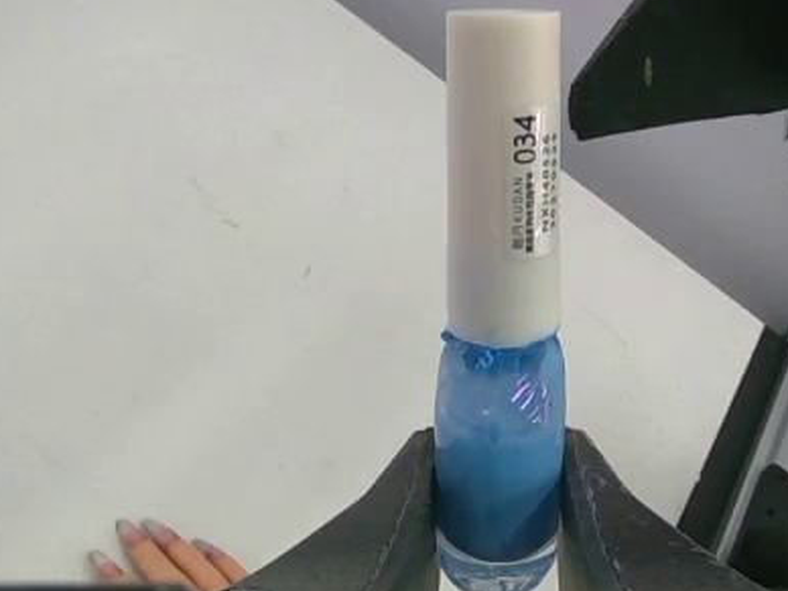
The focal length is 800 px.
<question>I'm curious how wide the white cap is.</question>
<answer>1.4 cm</answer>
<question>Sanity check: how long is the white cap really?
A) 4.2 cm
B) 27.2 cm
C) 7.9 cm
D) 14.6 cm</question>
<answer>A</answer>
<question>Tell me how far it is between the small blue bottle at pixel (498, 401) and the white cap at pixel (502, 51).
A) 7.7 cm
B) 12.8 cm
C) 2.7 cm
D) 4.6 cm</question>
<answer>D</answer>
